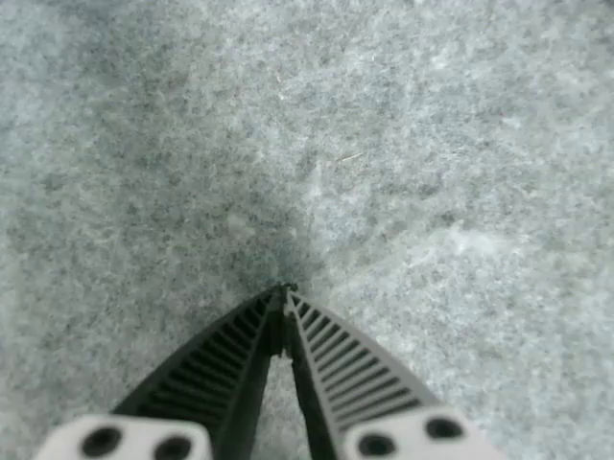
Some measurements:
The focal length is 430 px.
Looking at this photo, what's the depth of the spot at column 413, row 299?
Roughly 0.139 m from the viewpoint.

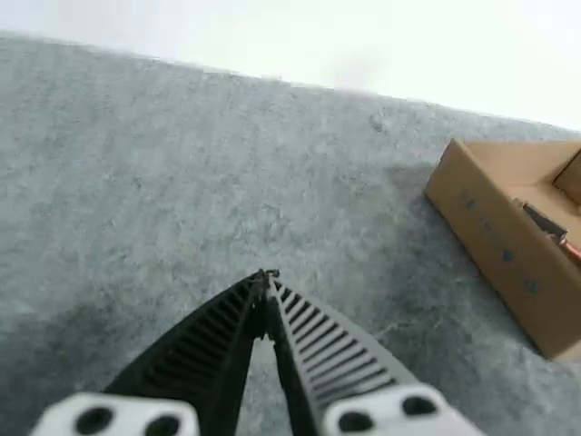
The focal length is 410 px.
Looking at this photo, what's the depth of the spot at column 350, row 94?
Roughly 0.480 m from the viewpoint.

